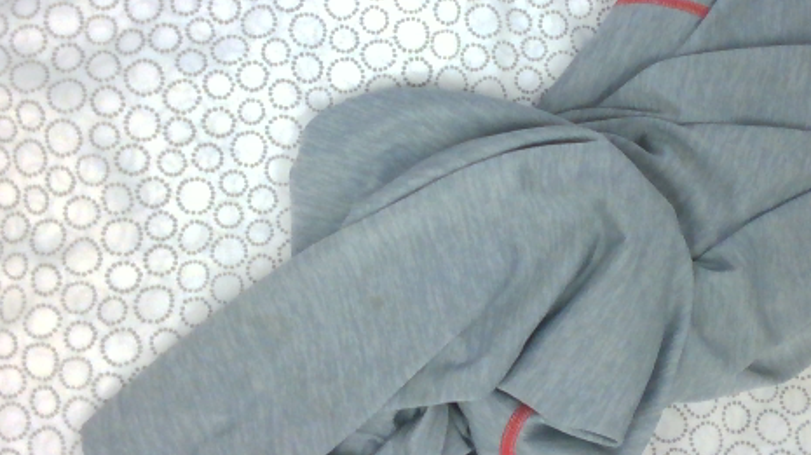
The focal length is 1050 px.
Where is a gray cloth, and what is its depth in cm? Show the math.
Position in the image: (778, 164)
Edges: (467, 94), (647, 441)
Span in pixels = sqrt((647 - 467)**2 + (441 - 94)**2) = 391 px
Actual span ~ 16.8 cm
Distance from the camera = focal length * actual span / span in pixels = 1050 * 16.8 / 391 = 45.1 cm
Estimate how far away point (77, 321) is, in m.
0.47
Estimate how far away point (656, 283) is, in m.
0.45
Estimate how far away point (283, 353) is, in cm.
44.3
